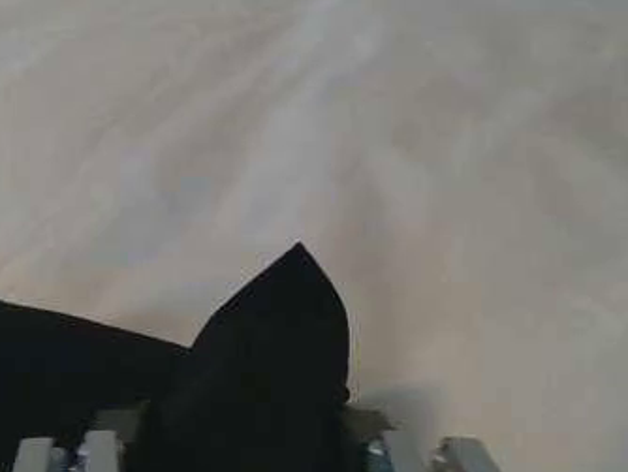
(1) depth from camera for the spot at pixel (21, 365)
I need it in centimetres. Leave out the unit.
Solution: 22
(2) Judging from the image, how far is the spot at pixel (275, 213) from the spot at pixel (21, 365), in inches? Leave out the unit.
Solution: 5
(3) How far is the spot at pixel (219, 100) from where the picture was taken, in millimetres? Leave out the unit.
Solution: 392
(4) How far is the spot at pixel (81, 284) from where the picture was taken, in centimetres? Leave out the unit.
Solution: 27
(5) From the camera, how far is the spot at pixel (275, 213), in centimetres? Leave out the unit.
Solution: 30
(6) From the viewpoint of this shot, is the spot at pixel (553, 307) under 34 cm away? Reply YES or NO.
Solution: YES
